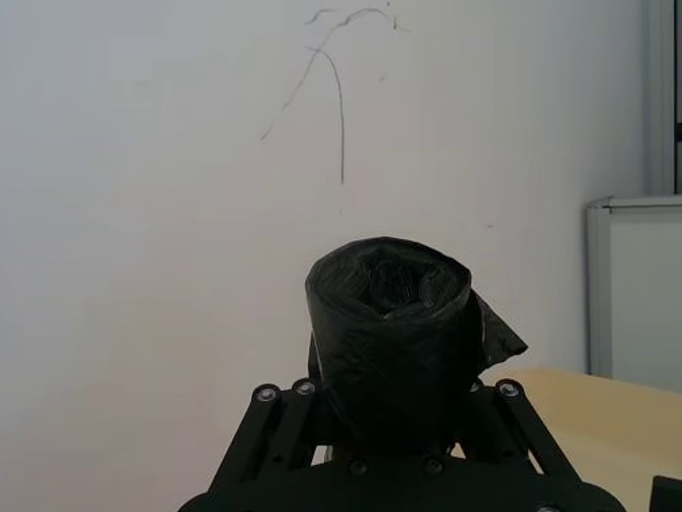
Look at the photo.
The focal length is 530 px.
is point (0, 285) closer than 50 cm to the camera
Yep
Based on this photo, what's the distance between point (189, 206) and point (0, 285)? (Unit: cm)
11.5 cm
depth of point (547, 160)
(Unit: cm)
67.7 cm
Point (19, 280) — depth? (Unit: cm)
28.9 cm
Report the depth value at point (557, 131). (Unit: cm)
68.7 cm
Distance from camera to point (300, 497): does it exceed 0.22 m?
Nope
